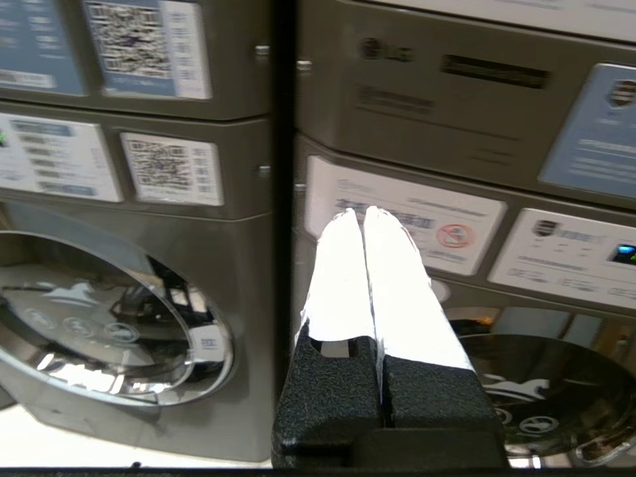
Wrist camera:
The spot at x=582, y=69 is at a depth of 30.5 centimetres.
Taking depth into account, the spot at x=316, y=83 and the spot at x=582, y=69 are 20.8 centimetres apart.
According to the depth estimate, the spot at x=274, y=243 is 59.2 centimetres from the camera.
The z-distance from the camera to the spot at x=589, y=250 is 41.3 centimetres.
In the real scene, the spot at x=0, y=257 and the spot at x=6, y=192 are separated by 18.2 centimetres, point to point.
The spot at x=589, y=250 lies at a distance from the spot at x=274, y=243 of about 37.1 centimetres.
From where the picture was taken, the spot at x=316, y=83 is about 38.2 centimetres away.
